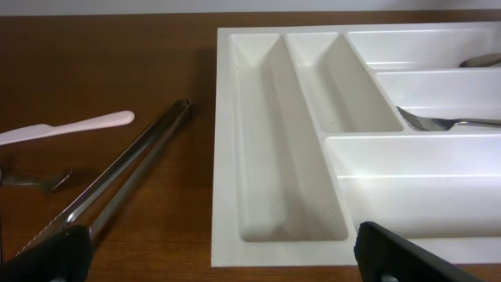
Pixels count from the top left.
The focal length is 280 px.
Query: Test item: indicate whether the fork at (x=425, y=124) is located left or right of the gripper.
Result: right
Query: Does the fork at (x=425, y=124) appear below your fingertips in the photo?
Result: no
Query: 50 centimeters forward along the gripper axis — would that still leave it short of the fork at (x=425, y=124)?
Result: no
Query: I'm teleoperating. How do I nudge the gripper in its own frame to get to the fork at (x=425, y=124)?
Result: right 23.3 centimeters; down 5.5 centimeters; forward 22.8 centimeters
